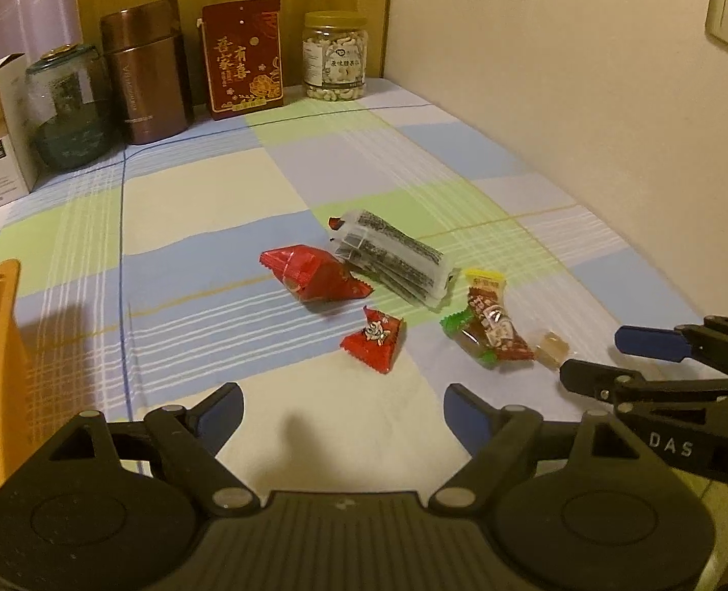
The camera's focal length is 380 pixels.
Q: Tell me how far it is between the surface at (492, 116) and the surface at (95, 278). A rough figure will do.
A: About 503 millimetres.
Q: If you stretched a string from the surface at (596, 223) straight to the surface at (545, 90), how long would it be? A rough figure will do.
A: Roughly 168 millimetres.
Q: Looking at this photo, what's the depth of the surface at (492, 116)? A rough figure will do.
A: That's 460 millimetres.
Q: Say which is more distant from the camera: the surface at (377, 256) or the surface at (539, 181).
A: The surface at (539, 181) is further away.
